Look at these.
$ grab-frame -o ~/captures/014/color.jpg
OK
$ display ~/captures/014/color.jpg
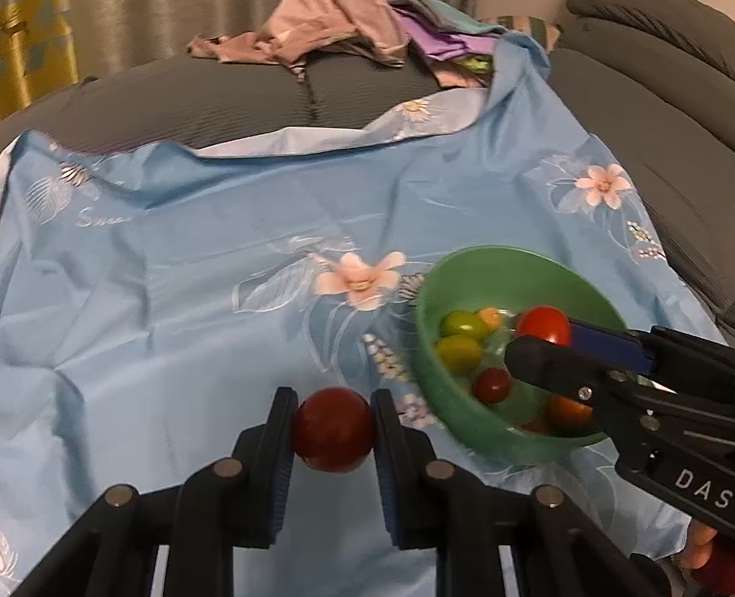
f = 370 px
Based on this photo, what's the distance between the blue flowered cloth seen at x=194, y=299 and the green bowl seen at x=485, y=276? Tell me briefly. Roughly 28.2 cm in a straight line.
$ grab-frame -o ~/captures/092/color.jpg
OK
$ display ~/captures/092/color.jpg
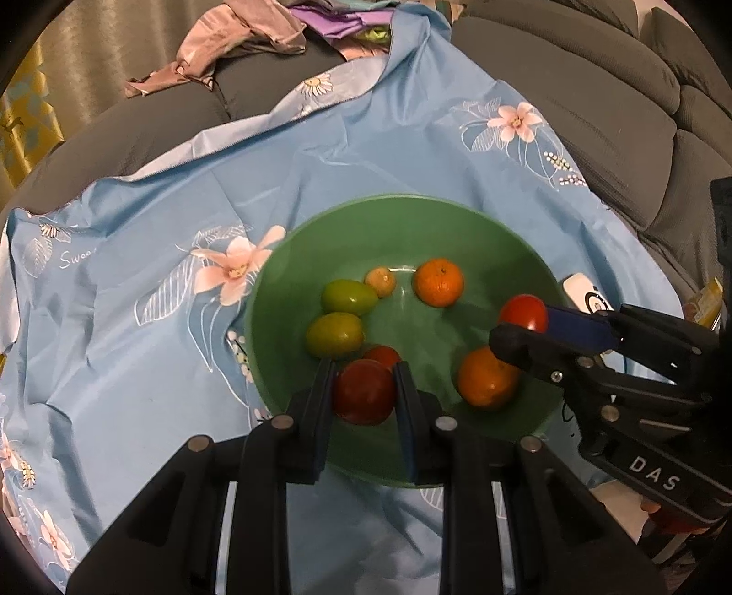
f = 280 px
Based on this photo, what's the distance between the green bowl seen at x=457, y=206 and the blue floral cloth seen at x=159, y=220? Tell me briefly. About 41.2 cm apart.
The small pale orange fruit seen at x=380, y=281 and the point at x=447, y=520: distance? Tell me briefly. Estimated: 20.2 cm.
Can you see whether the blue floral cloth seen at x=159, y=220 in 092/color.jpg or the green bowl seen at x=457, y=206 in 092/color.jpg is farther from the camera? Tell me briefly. The blue floral cloth is farther.
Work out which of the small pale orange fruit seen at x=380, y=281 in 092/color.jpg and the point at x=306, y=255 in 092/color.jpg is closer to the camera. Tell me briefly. Closer: the point at x=306, y=255 in 092/color.jpg
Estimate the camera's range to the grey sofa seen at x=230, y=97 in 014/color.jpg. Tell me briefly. Roughly 48.9 cm.
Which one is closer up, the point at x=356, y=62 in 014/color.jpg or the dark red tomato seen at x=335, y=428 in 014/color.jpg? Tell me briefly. The closer one is the dark red tomato seen at x=335, y=428 in 014/color.jpg.
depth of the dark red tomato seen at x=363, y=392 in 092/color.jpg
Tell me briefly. I'd say 10.1 cm.
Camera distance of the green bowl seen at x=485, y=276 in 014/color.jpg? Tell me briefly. It's roughly 34.6 cm from the lens.
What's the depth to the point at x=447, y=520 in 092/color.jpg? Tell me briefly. Maybe 4.7 cm.
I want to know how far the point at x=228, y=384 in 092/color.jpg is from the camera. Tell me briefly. The point at x=228, y=384 in 092/color.jpg sits about 20.6 cm away.
